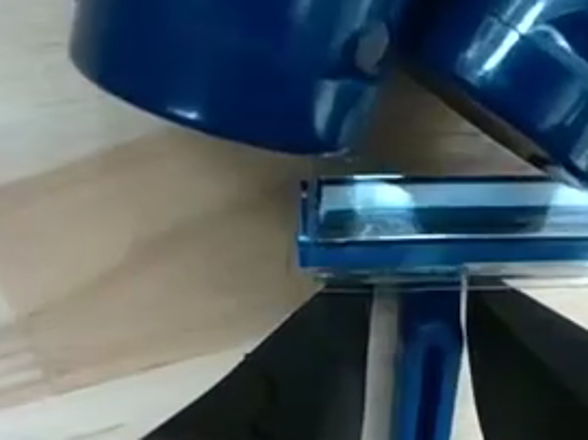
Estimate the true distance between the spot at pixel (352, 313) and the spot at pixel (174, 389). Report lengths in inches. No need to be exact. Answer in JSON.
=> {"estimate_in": 1}
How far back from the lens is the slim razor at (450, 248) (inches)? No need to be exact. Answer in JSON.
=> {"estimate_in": 3}
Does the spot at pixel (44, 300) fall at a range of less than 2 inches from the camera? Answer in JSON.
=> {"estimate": false}
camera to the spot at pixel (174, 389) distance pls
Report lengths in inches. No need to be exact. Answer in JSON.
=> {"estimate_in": 4}
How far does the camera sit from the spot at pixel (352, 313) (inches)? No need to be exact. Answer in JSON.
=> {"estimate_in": 4}
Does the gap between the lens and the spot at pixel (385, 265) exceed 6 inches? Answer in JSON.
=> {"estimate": false}
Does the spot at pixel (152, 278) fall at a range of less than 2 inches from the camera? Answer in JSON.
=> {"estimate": false}
